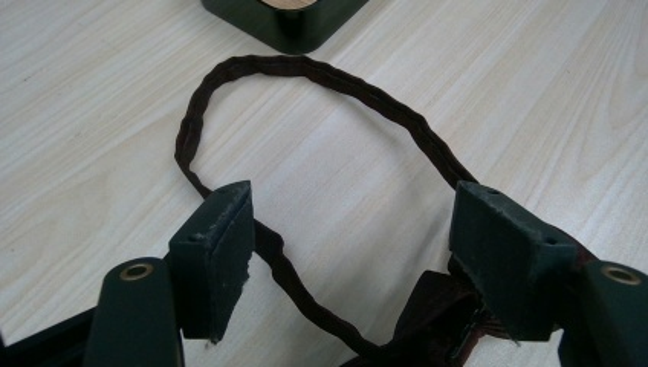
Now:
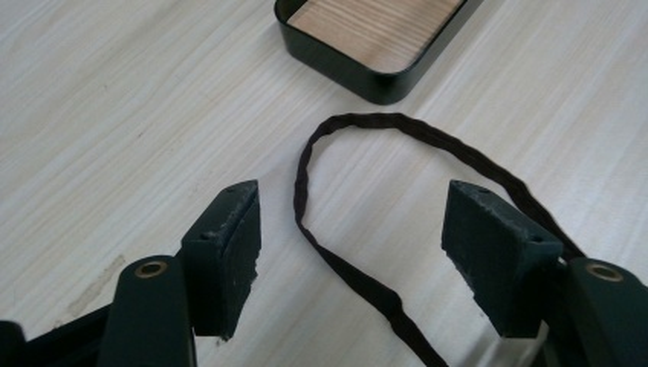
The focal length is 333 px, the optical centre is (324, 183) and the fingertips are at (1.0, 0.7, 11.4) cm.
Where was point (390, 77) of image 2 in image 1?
[296, 18]
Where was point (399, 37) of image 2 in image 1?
out of view
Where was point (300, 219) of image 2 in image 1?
[189, 162]
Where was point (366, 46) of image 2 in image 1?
out of view
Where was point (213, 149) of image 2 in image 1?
[105, 94]
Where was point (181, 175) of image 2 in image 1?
[65, 119]
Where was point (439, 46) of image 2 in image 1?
out of view
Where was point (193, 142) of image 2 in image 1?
[85, 88]
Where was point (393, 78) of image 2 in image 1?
[301, 23]
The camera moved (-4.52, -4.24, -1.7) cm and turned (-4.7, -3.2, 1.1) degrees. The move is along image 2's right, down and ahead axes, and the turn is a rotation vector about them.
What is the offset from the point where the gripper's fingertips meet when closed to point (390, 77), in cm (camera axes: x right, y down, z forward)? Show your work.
Same point in image 1: (296, 18)
Lens distortion: small
Without the rotation = (296, 18) rotated by (4.7, 3.2, -1.1) degrees = (310, -16)
Shift in y = -16 - 77 = -93 px
Pixels from centre = -16 - 183 = -199 px
Depth = (focal length * move down - pixels from centre * move ahead) / shift = (333 * (-4.24) - (-199) * (-1.7)) / (-93) = (-1411.92 - 338.3) / (-93) = -1750.22 / (-93) = 18.8 cm
Right of the camera = (x - centre x) * depth / focal length = (390 - 324) * 18.8 / 333 = 3.7 cm
Down from the camera = (y - centre y) * depth / focal length = (77 - 183) * 18.8 / 333 = -6.0 cm
From the fingertips = (right, down, depth) - fingertips = (3.7, -6.0, 18.8) - (1.0, 0.7, 11.4) = (2.7, -6.7, 7.4) cm
Would the fingertips close on that exact spot? no
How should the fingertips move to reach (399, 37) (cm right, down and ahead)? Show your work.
Same point in image 1: out of view, so can't triangulate
Depth by eye: about 21.4 cm
Right of the camera = (x - centre x) * depth / focal length = (399 - 324) * 21.4 / 333 = 4.8 cm
Down from the camera = (y - centre y) * depth / focal length = (37 - 183) * 21.4 / 333 = -9.4 cm
From the fingertips = (right, down, depth) - fingertips = (4.8, -9.4, 21.4) - (1.0, 0.7, 11.4) = (3.8, -10.1, 10.0) cm
Would the fingertips close on that exact spot? no
